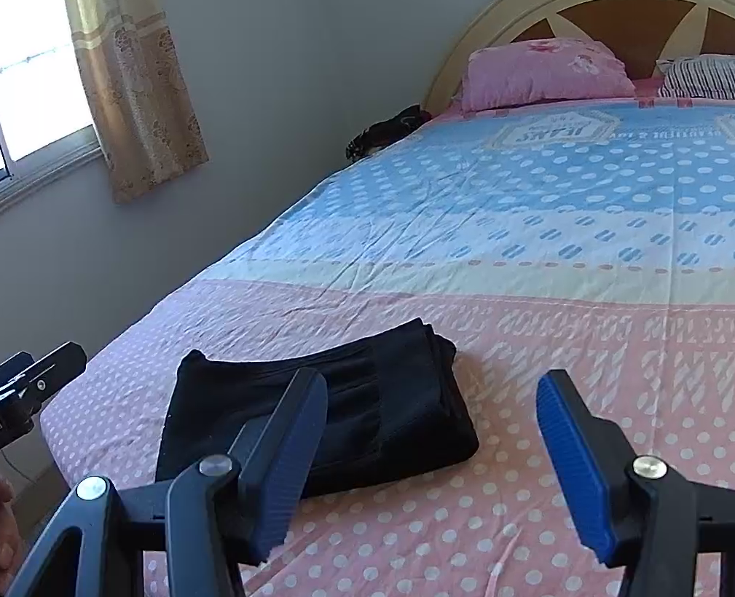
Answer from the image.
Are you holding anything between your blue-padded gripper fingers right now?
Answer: No, nothing is gripped.
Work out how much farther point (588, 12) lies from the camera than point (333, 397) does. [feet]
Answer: The depth gap between point (333, 397) and the farther point (588, 12) is 3 feet.
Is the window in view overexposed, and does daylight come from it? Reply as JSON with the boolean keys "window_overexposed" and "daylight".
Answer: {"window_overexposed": true, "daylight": true}
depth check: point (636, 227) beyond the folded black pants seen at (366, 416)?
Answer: Yes
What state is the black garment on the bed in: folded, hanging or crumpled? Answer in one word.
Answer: Folded
